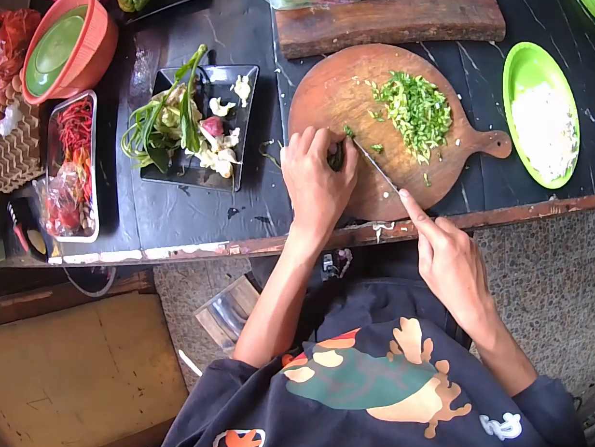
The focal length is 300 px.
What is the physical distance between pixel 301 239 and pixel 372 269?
170 millimetres

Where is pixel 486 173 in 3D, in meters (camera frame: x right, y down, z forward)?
(0.289, -0.077, 0.385)

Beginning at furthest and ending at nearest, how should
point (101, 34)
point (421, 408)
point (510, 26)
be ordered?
point (101, 34) → point (510, 26) → point (421, 408)

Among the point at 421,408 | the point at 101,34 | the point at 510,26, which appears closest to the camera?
the point at 421,408

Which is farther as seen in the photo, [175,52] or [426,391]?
[175,52]

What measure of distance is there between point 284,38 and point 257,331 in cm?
42.1

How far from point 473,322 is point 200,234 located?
0.42 metres

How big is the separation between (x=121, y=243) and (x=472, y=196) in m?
0.63

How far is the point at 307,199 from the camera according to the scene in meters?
0.37

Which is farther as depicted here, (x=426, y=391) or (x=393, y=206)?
(x=393, y=206)

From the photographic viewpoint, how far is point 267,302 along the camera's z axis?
0.39 meters

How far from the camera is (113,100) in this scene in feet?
1.55

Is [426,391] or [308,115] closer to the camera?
[426,391]

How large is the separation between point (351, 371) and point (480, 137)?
0.37 m

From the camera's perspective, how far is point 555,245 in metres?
1.08

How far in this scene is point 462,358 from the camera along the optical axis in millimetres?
289

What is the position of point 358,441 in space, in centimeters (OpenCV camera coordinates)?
(4.8, 19.4, 20.7)

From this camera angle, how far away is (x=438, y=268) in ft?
1.06

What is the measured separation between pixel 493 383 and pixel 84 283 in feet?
4.55

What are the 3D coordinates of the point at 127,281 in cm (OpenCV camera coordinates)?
(-89.0, 30.2, 133.7)

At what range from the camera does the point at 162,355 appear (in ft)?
4.72

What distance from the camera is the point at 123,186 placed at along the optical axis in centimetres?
48.7

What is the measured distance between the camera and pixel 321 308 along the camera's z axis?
430mm
